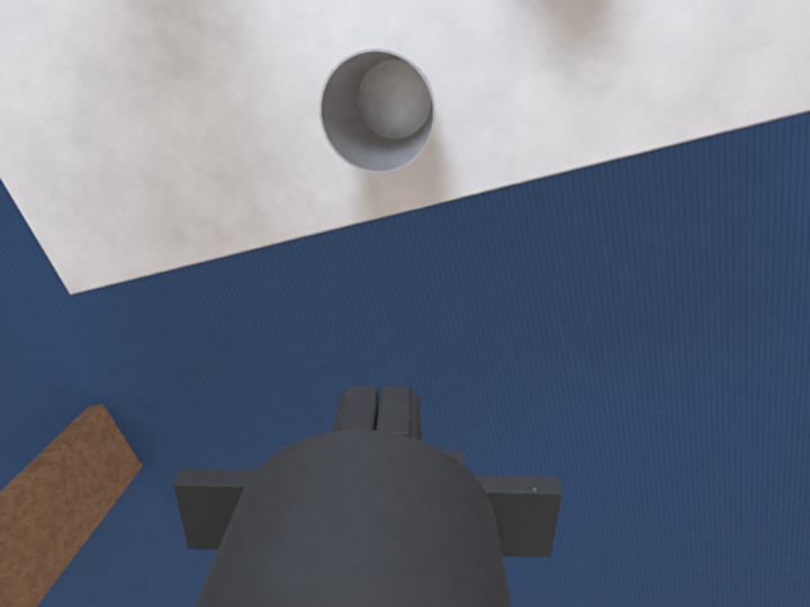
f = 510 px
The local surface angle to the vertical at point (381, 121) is 90 degrees.
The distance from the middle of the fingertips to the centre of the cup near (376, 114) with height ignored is 8 cm.
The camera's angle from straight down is 26 degrees.
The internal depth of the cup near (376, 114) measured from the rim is 12 cm.
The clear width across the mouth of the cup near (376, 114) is 8 cm.
